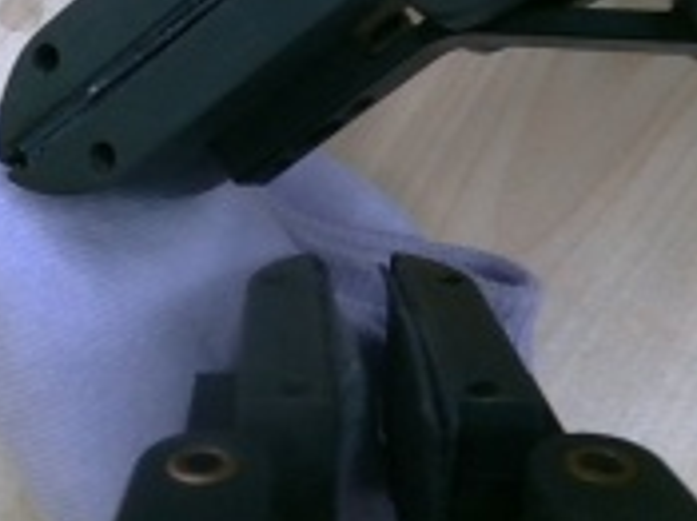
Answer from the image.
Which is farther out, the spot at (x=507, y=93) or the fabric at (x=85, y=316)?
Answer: the spot at (x=507, y=93)
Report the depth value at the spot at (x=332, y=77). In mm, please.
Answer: around 83 millimeters
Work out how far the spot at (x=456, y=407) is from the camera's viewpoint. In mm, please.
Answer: around 72 millimeters
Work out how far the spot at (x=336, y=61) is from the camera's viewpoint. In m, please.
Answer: around 0.083 meters
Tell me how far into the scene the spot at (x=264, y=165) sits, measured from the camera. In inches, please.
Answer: around 3.5 inches
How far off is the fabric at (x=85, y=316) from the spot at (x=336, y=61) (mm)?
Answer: around 35 millimeters
